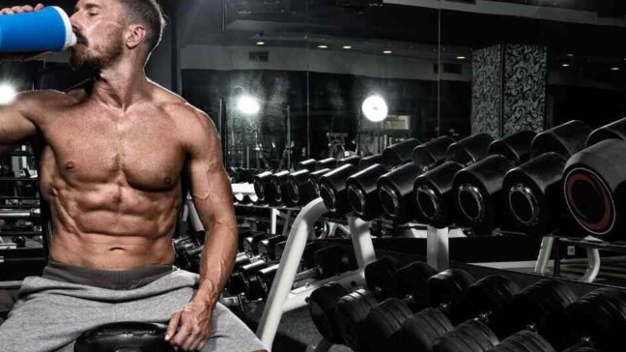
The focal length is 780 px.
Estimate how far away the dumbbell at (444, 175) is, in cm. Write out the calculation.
Opposite edges: (477, 134), (436, 228)
Physical size ≈ 29.1 cm
Size in pixels = √((477 − 436)² + (228 − 134)²) = 103 px
Depth = focal length × physical size / size in pixels = 780 × 29.1 / 103 = 220.4 cm
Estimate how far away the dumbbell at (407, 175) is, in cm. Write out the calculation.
Opposite edges: (431, 140), (401, 224)
Physical size ≈ 27.8 cm
Size in pixels = √((431 − 401)² + (224 − 140)²) = 89 px
Depth = focal length × physical size / size in pixels = 780 × 27.8 / 89 = 243.6 cm
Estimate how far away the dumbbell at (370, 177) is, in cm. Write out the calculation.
Opposite edges: (408, 139), (366, 220)
Physical size ≈ 30.3 cm
Size in pixels = √((408 − 366)² + (220 − 139)²) = 91 px
Depth = focal length × physical size / size in pixels = 780 × 30.3 / 91 = 259.7 cm
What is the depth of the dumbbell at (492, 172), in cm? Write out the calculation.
Opposite edges: (519, 132), (483, 234)
Physical size ≈ 28.1 cm
Size in pixels = √((519 − 483)² + (234 − 132)²) = 108 px
Depth = focal length × physical size / size in pixels = 780 × 28.1 / 108 = 202.9 cm
